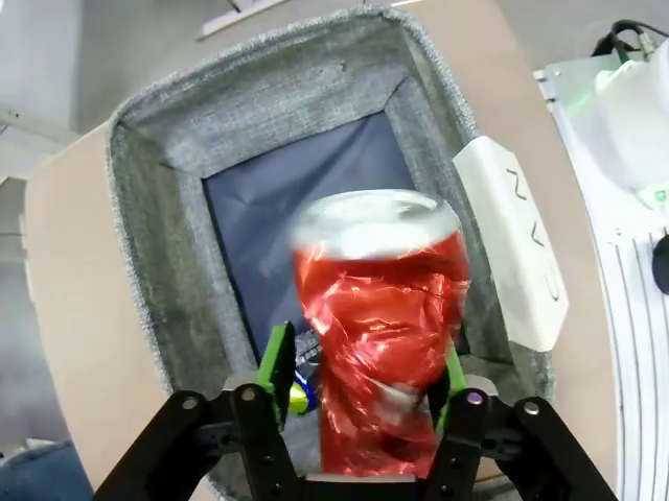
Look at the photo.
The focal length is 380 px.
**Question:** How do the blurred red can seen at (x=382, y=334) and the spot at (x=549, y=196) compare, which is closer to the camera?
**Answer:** The blurred red can seen at (x=382, y=334)

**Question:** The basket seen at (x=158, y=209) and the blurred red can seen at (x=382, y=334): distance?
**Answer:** 22.9 cm

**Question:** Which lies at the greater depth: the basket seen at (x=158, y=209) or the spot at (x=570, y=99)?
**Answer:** The spot at (x=570, y=99)

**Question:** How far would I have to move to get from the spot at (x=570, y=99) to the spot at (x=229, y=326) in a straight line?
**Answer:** 45.8 cm

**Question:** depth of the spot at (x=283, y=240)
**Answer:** 30.4 cm

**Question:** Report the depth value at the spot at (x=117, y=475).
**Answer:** 7.1 cm

